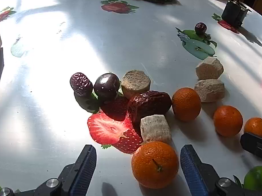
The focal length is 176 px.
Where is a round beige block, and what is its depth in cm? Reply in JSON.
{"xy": [136, 83], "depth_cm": 16.8}
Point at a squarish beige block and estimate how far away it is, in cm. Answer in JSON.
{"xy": [155, 128], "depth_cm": 13.8}
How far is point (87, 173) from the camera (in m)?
0.094
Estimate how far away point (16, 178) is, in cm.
11.1
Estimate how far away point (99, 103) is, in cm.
17.1
